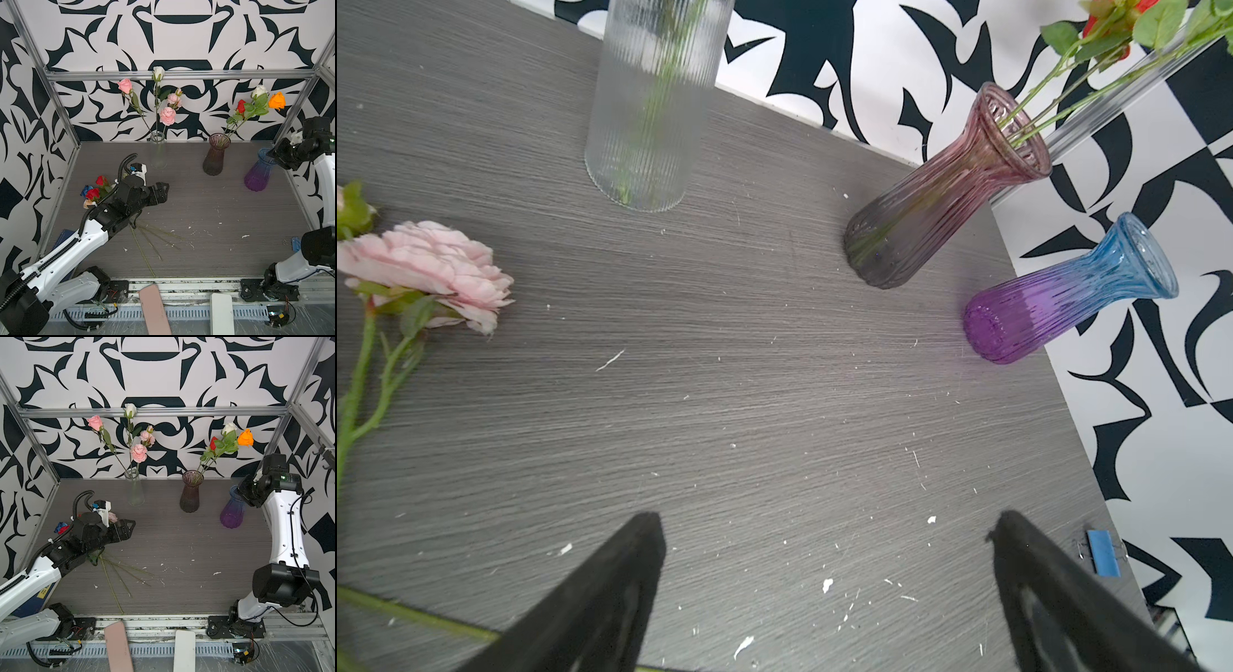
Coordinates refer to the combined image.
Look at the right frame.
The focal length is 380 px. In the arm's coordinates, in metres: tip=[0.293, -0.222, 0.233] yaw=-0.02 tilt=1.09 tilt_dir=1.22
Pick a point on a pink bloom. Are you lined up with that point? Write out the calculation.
Pink bloom: at (430, 267)
Going straight down, the gripper lands at: (647, 551)
Offset right in the image ≈ -0.149 m
Offset up in the image ≈ 0.125 m
Image right, in the arm's axes = (cos(yaw), sin(yaw)) = (cos(-0.02), sin(-0.02)) = (1.000, -0.020)
Image up, in the arm's axes = (-sin(yaw), cos(yaw)) = (0.020, 1.000)
Move = offset right × image right + offset up × image up = -0.149 × (1.000, -0.020) + 0.125 × (0.020, 1.000) = (-0.146, 0.128) m
Target = tip + move = (0.293, -0.222) + (-0.146, 0.128) = (0.147, -0.094) m
Length of the move = √((-0.146)² + 0.128²) = 0.194 m
Lined up (within 0.02 m)? 0.194 ≥ 0.02, so no
